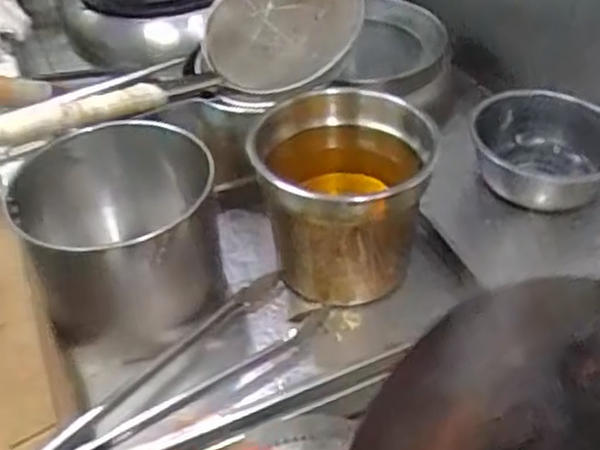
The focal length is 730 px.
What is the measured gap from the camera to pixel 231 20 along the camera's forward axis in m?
1.180

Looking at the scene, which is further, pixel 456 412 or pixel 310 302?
pixel 310 302

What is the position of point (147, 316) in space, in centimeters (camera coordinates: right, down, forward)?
(-19.0, 11.4, 93.4)

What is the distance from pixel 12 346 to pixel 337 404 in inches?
49.62

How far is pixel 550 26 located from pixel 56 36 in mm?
1037

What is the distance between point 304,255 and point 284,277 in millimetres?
108

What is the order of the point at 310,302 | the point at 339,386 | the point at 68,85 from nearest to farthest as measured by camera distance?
the point at 339,386 → the point at 310,302 → the point at 68,85

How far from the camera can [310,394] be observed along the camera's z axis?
34.04 inches

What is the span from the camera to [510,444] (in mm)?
608

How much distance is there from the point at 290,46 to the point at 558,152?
0.480 m

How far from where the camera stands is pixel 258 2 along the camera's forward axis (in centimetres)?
116.8

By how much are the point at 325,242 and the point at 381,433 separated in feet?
1.196

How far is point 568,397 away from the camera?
0.640m

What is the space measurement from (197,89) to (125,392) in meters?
0.432

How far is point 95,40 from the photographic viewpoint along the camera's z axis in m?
1.690

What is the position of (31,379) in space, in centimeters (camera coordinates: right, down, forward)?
(-64.0, 36.7, 181.7)

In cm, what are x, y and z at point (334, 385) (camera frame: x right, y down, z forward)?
(4.1, 18.9, 87.3)

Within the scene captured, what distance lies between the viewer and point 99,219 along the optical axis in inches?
42.65

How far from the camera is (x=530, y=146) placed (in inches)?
47.61

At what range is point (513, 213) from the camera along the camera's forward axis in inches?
43.60

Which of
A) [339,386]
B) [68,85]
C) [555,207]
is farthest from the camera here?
[68,85]

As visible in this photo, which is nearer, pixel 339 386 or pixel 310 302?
pixel 339 386

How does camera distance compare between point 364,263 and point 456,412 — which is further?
point 364,263
